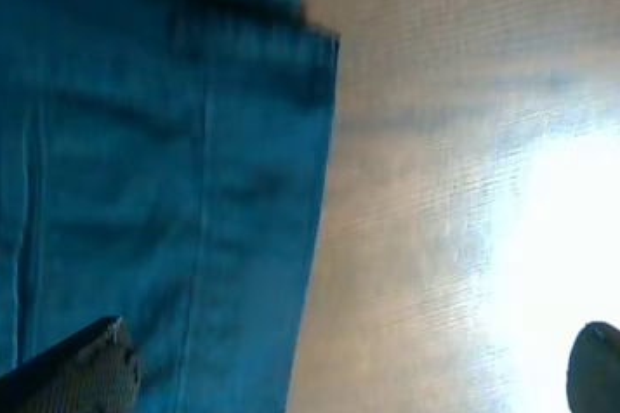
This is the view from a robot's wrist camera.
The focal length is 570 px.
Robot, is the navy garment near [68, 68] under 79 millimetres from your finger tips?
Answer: No
